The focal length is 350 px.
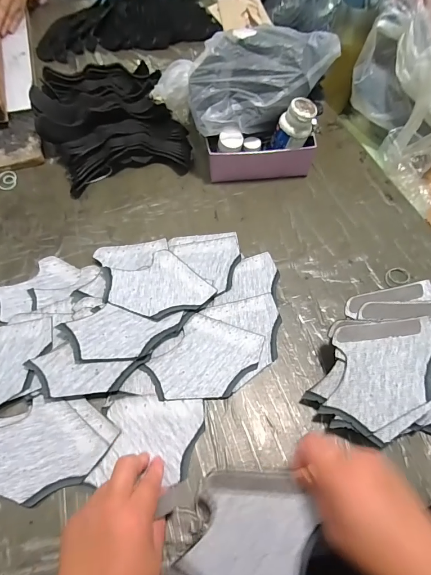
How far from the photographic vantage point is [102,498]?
299 millimetres

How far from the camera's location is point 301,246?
51.3 centimetres

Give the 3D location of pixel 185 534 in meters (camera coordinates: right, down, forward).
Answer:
(-0.029, 0.236, 0.331)

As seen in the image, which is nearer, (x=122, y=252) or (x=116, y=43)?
(x=122, y=252)

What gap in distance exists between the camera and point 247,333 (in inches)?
17.22

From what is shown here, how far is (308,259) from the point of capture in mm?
499

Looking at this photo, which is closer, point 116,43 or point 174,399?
point 174,399

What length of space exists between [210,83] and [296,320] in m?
0.36

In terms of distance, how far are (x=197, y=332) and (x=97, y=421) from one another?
15.1 centimetres

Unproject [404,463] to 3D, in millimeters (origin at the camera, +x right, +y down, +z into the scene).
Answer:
(198, 184, 362)

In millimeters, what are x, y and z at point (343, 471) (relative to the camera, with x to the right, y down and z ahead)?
(97, 139, 262)

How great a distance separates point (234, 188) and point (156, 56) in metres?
0.43

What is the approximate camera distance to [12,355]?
0.42 meters

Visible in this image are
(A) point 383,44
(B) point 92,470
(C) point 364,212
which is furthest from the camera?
(A) point 383,44

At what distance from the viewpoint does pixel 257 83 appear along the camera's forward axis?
19.30 inches

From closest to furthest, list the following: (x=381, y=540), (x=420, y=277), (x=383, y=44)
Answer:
(x=381, y=540) → (x=420, y=277) → (x=383, y=44)

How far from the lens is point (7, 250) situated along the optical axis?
1.669ft

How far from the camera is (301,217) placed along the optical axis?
54.0cm

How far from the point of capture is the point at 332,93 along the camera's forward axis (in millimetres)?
708

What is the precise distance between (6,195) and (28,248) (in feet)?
0.41

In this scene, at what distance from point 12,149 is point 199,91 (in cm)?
34.4

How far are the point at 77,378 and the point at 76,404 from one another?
0.03 m

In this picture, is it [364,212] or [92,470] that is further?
[364,212]
